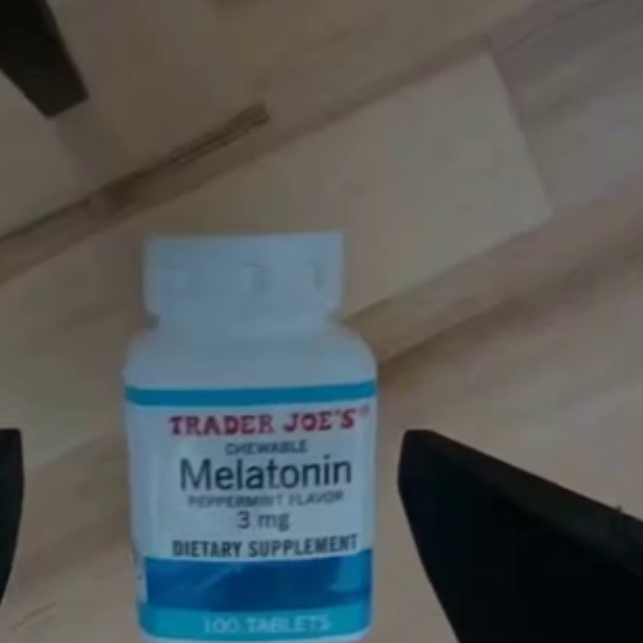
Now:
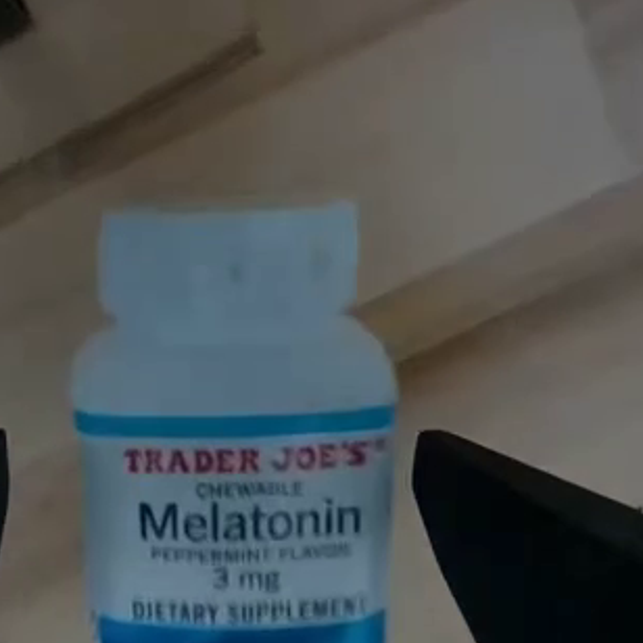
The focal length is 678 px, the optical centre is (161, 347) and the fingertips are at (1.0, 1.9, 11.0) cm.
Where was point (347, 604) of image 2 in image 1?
[342, 541]
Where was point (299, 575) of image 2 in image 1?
[304, 516]
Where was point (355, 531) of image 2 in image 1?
[347, 481]
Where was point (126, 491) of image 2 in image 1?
[170, 449]
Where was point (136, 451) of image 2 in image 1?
[179, 418]
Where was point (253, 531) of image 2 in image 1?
[269, 481]
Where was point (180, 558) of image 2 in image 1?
[212, 504]
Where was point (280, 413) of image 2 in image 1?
[288, 387]
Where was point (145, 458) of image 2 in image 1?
[185, 423]
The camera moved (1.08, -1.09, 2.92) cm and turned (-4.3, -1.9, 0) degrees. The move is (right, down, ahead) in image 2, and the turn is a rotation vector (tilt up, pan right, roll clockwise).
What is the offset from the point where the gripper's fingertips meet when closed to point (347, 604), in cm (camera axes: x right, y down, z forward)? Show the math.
Match in image 1: (342, 541)
Lens distortion: small
Without the rotation = (342, 541) rotated by (4.3, 1.9, 0) degrees = (363, 489)
Shift in y = 489 − 604 = -115 px
Pixels from centre = 489 − 347 = 142 px
Depth = (focal length × move down − pixels from centre × move ahead) / shift = (678 × (-1.09) − 142 × 2.92) / (-115) = (-739.02 − 414.64) / (-115) = -1153.66 / (-115) = 10.0 cm
Right of the camera = (x − centre x) × depth / focal length = (347 − 161) × 10.0 / 678 = 2.7 cm
Down from the camera = (y − centre y) × depth / focal length = (604 − 347) × 10.0 / 678 = 3.8 cm
Offset = (right, down, depth) − fingertips = (2.7, 3.8, 10.0) − (1.0, 1.9, 11.0) = (1.7, 1.9, -1.0) cm
Between the fingers? maybe
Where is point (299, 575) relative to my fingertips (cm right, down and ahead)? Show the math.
Match in image 1: (304, 516)
Lens distortion: small
Without the rotation = (304, 516) rotated by (4.3, 1.9, 0) degrees = (325, 464)
Shift in y = 464 − 575 = -111 px
Pixels from centre = 464 − 347 = 117 px
Depth = (focal length × move down − pixels from centre × move ahead) / shift = (678 × (-1.09) − 117 × 2.92) / (-111) = (-739.02 − 341.64) / (-111) = -1080.66 / (-111) = 9.7 cm
Right of the camera = (x − centre x) × depth / focal length = (299 − 161) × 9.7 / 678 = 2.0 cm
Down from the camera = (y − centre y) × depth / focal length = (575 − 347) × 9.7 / 678 = 3.3 cm
Offset = (right, down, depth) − fingertips = (2.0, 3.3, 9.7) − (1.0, 1.9, 11.0) = (1.0, 1.4, -1.3) cm
Between the fingers? yes
